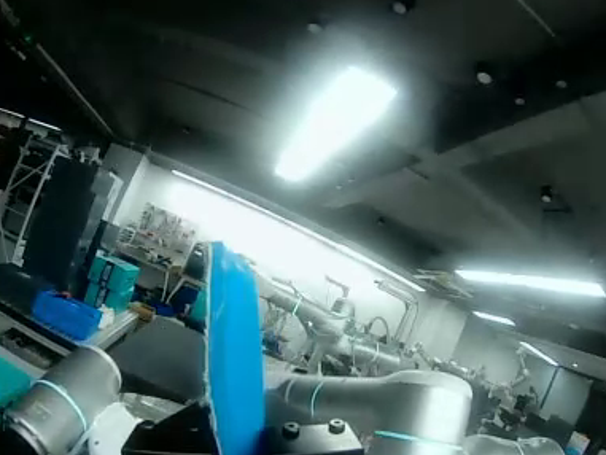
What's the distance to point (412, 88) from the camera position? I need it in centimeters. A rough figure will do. 227 cm.
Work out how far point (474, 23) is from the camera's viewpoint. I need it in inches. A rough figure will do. Close to 57 in.
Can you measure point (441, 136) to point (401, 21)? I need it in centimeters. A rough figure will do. Best guess: 108 cm.
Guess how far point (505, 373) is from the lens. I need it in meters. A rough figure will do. Depth: 4.75 m.
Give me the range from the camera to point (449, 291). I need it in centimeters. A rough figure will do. 532 cm or so.
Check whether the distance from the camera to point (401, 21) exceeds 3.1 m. No
